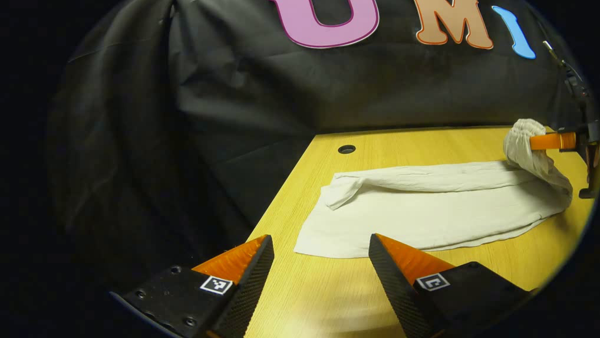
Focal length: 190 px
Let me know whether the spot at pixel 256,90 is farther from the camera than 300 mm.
yes

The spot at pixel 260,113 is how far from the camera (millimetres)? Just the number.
628

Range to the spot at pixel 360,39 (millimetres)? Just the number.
378

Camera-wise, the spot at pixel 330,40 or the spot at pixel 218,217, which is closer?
spot at pixel 330,40

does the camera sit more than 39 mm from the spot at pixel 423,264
yes

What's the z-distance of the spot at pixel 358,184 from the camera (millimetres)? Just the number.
354

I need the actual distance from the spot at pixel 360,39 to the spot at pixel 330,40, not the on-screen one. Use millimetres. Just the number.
84

